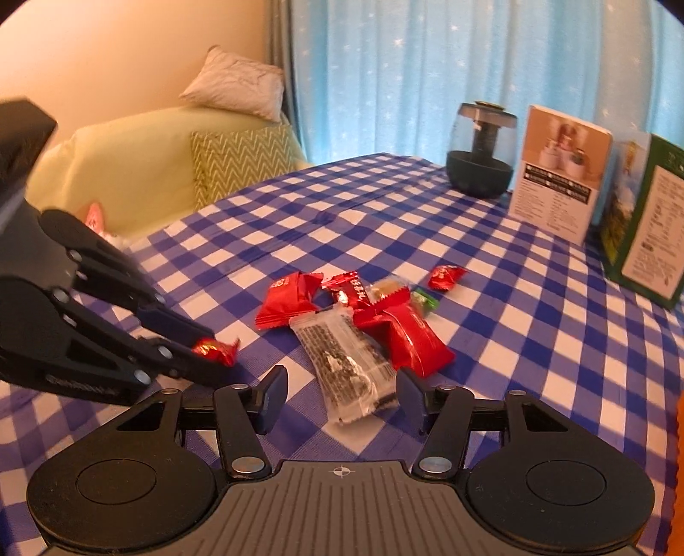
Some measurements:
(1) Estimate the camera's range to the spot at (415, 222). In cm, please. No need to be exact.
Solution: 39cm.
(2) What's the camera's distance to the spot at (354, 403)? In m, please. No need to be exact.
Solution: 0.17m.
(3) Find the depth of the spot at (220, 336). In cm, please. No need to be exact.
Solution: 23cm.
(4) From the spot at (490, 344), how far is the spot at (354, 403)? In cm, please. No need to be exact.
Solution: 12cm.
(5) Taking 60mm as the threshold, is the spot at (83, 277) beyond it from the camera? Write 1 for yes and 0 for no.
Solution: 1
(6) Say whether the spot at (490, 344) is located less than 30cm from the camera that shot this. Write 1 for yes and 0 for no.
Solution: 1
